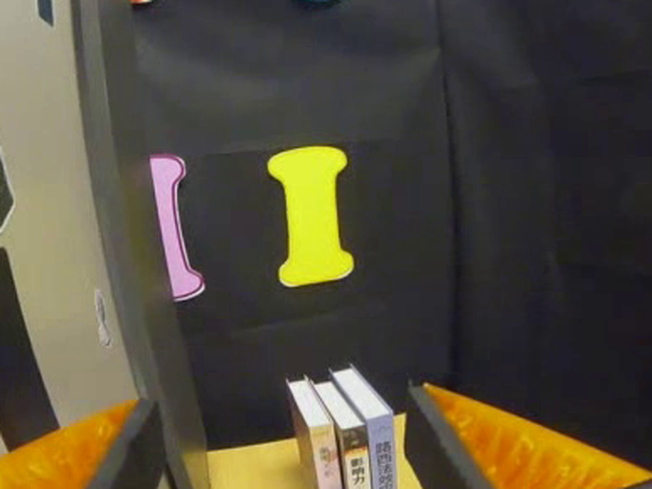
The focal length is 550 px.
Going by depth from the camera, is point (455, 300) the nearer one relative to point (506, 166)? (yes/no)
No
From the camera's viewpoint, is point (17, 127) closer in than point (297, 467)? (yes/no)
Yes
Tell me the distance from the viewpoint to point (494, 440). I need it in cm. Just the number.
12.1
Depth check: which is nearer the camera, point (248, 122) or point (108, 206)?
point (108, 206)
